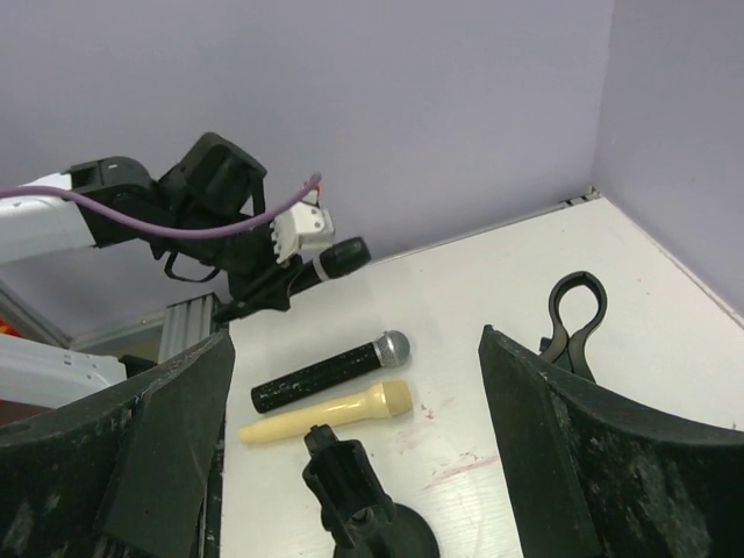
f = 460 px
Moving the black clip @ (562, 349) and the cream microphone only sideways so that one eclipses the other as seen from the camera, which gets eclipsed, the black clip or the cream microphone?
The cream microphone.

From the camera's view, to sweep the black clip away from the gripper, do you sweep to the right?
Yes.

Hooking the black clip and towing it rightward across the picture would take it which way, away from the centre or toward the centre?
Away from the centre.

